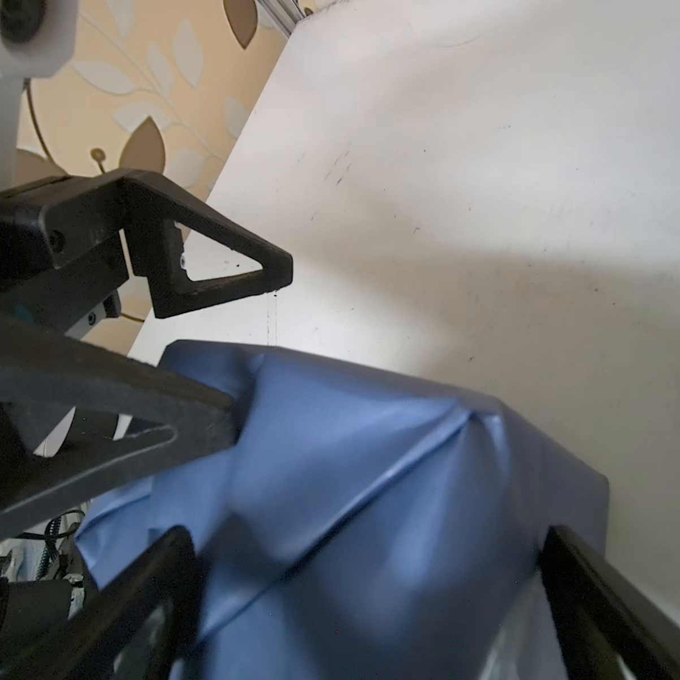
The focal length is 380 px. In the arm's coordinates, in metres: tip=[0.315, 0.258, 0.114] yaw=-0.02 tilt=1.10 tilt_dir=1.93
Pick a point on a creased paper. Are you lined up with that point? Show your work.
Creased paper: at (373, 471)
Spot straight below the gripper: (367, 547)
Offset right in the picture ≈ 0.013 m
Offset up in the picture ≈ 0.013 m
Picture right, in the arm's axes = (cos(yaw), sin(yaw)) = (cos(-0.02), sin(-0.02)) = (1.000, -0.020)
Picture up, in the arm's axes = (-sin(yaw), cos(yaw)) = (0.020, 1.000)
Move = offset right × picture right + offset up × picture up = 0.013 × (1.000, -0.020) + 0.013 × (0.020, 1.000) = (0.013, 0.013) m
Goal = tip + move = (0.315, 0.258) + (0.013, 0.013) = (0.328, 0.271) m
Length of the move = √(0.013² + 0.013²) = 0.018 m
Lined up (within 0.02 m)? 0.018 < 0.02, so yes
